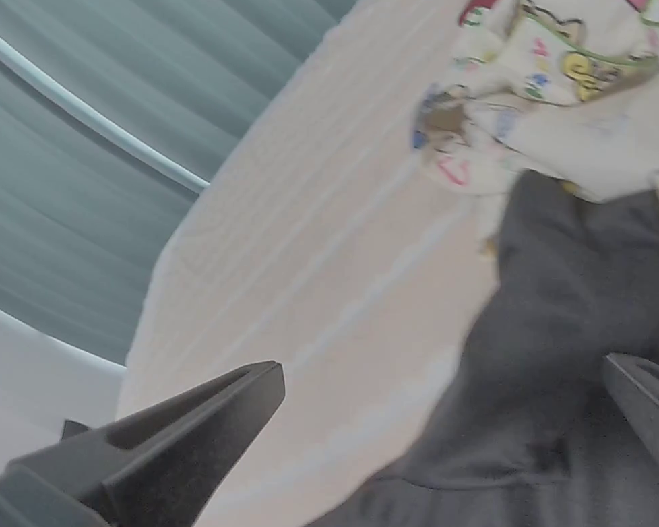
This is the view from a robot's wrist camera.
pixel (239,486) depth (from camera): 28 centimeters
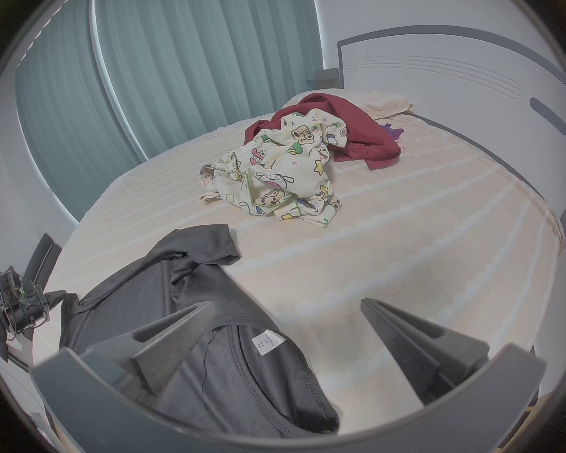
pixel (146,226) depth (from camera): 33 centimeters
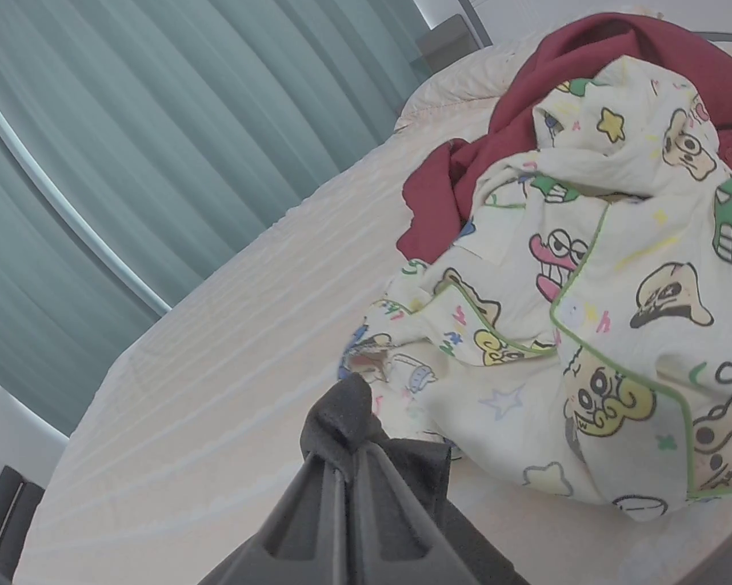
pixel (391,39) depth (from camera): 108 centimeters
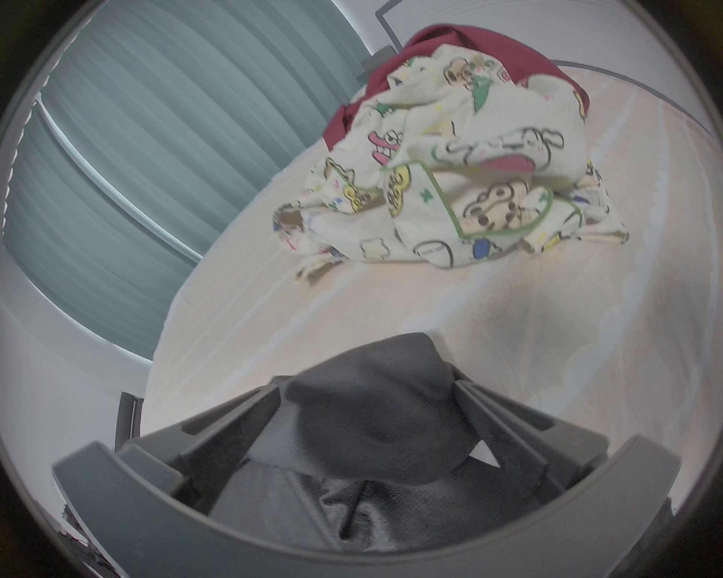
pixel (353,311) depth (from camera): 15 centimeters
